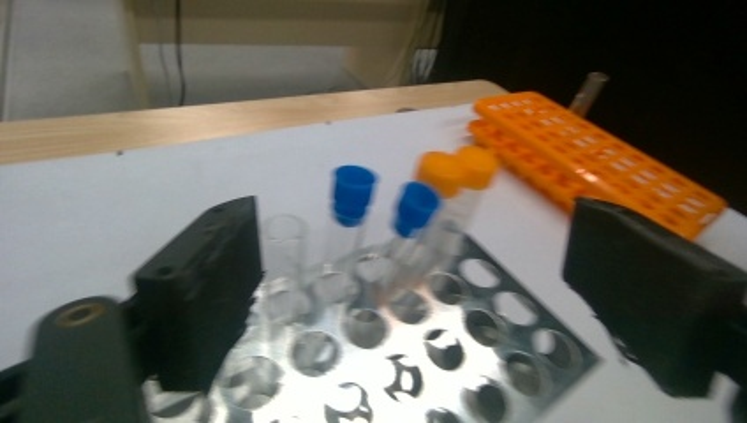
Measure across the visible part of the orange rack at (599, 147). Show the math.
Physical size ≈ 23.4 cm
Edge pixels: (475, 109), (697, 235)
Apparent size = √((697 - 475)² + (235 - 109)²) = 255 px
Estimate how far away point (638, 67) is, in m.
1.01
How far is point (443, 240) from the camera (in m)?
0.20
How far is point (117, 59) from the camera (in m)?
1.86
